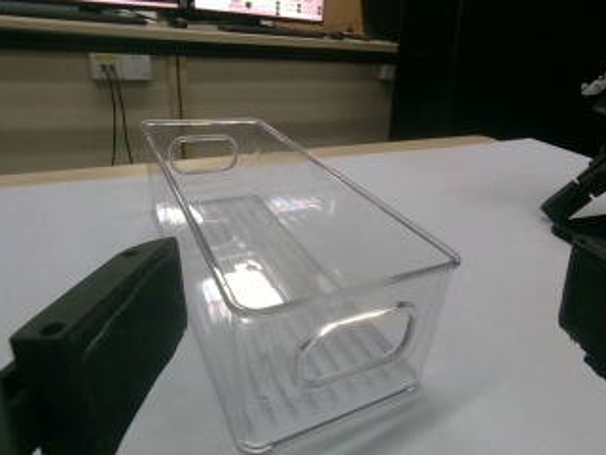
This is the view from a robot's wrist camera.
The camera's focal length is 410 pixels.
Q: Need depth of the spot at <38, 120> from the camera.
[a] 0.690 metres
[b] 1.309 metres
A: [b] 1.309 metres
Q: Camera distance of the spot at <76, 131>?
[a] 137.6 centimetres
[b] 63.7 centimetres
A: [a] 137.6 centimetres
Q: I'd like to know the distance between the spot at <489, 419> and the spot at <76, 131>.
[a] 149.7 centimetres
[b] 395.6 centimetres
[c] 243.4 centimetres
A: [a] 149.7 centimetres
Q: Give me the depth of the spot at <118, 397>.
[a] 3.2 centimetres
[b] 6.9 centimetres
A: [b] 6.9 centimetres
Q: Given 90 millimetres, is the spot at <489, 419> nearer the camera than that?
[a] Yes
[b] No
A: [b] No
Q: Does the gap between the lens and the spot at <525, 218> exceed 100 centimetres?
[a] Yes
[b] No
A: [b] No
